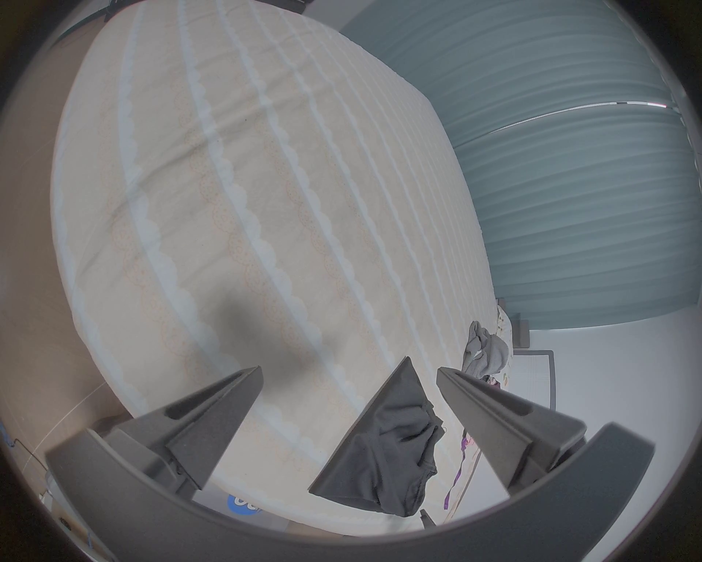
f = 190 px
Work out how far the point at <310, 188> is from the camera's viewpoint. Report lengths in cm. around 19.3cm
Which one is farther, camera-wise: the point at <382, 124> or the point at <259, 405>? the point at <382, 124>
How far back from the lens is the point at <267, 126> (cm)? around 15.9cm
